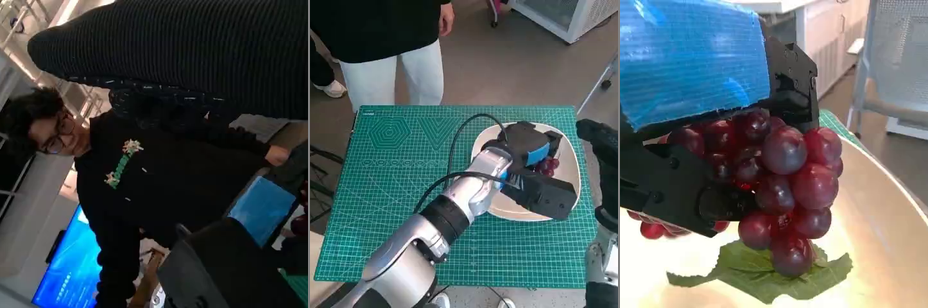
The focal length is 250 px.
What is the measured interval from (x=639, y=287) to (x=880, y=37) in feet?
3.103

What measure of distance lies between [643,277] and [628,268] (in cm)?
1.3

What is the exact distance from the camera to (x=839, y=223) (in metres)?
0.233

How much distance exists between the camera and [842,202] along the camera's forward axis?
24.7 cm

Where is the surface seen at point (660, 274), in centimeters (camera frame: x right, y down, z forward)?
(-9.2, 9.8, 20.1)

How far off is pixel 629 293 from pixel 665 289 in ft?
0.079

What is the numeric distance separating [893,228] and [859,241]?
30 mm

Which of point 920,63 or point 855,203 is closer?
point 855,203

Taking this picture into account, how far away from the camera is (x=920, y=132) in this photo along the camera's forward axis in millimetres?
1536

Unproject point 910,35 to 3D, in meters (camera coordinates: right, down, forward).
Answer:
(0.434, -0.377, 0.796)

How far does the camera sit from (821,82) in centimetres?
203.0

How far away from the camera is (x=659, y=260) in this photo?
0.211 metres

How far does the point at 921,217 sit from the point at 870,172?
61mm

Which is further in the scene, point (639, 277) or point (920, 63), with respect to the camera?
point (920, 63)

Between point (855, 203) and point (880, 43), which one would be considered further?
point (880, 43)

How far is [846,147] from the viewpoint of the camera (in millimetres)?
257

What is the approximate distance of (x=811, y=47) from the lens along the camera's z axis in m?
1.736

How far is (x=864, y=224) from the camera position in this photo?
22.2 centimetres

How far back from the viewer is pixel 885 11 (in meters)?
0.799

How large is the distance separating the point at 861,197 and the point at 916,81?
80.8 centimetres

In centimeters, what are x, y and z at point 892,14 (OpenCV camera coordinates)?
(37.4, -44.1, 79.4)
